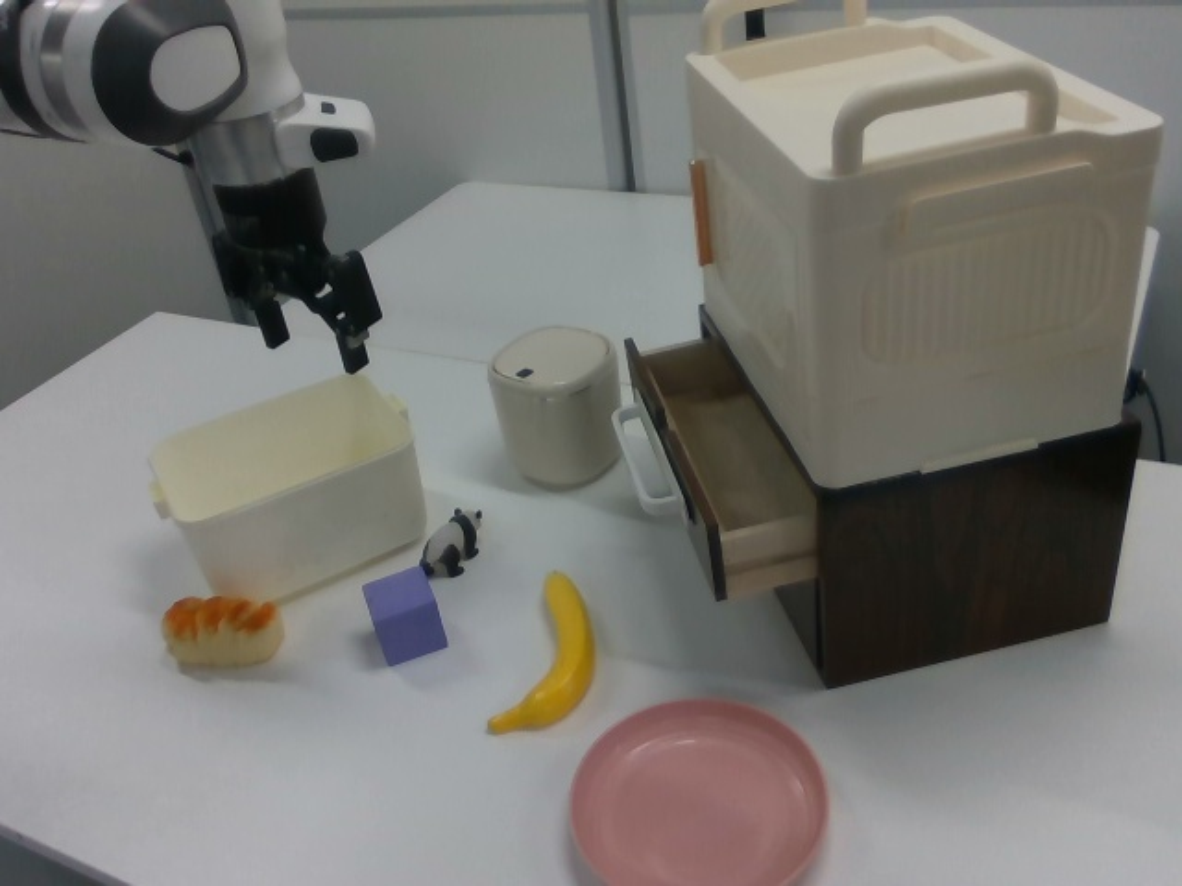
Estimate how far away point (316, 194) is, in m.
0.845
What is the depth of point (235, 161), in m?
0.787
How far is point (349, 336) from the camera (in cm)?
88.1
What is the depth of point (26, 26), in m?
0.685
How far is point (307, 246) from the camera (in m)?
0.845
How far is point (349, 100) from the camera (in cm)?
84.3
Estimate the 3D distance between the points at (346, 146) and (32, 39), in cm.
20.9
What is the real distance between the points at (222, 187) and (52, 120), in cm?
14.2
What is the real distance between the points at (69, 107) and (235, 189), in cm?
15.8
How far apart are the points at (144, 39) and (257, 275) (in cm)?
24.0
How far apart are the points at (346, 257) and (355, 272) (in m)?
0.013
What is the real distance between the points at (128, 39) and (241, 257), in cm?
25.8
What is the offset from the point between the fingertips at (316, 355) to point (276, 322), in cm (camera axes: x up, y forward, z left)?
2.9, 1.1, 3.7
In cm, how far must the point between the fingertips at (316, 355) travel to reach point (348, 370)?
4.9
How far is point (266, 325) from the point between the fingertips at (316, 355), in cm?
4.9
